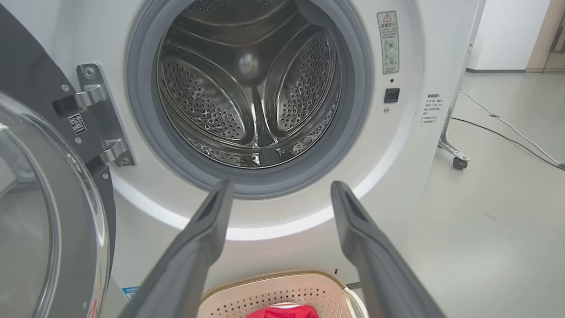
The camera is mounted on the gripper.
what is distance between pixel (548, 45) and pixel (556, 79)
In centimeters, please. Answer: 47.3cm
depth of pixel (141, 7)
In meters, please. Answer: 0.252m
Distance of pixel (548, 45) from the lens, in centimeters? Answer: 257.8cm
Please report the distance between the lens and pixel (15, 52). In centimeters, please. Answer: 17.5cm
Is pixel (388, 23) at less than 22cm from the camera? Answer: no
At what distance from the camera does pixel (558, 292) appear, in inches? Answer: 20.7in
